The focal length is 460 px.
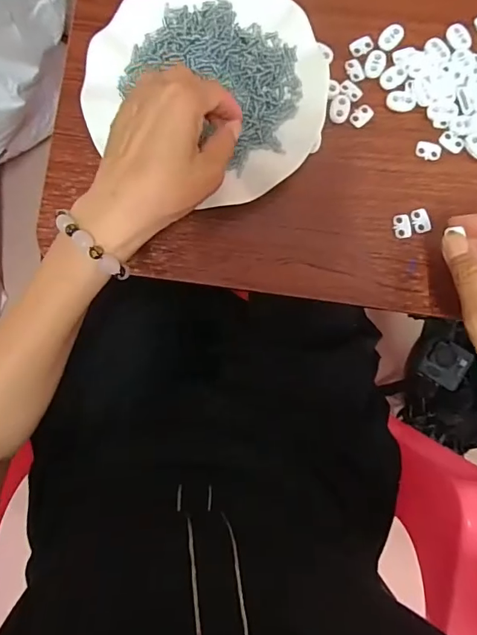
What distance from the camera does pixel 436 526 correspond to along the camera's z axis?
433 mm

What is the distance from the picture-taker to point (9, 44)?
589 millimetres

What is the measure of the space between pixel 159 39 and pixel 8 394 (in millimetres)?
292

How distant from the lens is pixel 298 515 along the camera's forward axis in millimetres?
402

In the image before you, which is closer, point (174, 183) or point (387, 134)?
point (174, 183)

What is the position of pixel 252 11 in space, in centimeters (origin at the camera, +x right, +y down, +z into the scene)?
(1.1, -24.6, 35.6)

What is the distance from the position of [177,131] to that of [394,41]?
22.2 cm

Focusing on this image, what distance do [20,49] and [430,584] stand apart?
798mm

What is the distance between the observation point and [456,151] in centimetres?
37.4

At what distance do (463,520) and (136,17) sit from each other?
482mm

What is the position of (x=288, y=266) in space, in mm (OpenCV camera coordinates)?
(38, -41, 364)

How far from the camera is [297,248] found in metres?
0.365

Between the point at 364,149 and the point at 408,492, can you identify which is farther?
the point at 408,492

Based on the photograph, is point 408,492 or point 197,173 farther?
point 408,492

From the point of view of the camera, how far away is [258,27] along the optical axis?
0.359 m

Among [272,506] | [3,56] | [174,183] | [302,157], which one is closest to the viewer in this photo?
[174,183]

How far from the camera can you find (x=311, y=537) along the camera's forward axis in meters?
0.397

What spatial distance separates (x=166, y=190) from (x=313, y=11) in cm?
23.8

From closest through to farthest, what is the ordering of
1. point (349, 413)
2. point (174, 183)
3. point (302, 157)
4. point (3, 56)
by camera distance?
point (174, 183)
point (302, 157)
point (349, 413)
point (3, 56)

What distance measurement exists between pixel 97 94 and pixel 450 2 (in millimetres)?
300

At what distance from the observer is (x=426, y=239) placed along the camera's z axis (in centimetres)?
37.2

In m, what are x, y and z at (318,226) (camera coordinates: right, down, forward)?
(0.062, -0.073, 0.366)

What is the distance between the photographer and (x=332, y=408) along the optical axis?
453 millimetres
